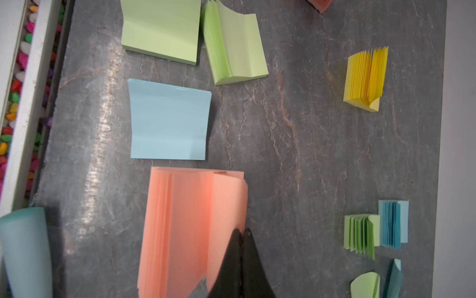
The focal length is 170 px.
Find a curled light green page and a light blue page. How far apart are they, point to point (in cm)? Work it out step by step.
Curled light green page: pixel (161, 26), depth: about 18.5 cm
Light blue page: pixel (169, 110), depth: about 17.7 cm
Offset across the image: about 8.9 cm
Depth offset = 18.5 - 17.7 = 0.8 cm
Distance = sqrt(offset across the image^2 + depth offset^2) = sqrt(8.9^2 + 0.8^2) = 8.9 cm
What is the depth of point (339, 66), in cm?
28.6
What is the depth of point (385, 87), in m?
0.327
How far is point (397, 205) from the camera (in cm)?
28.6
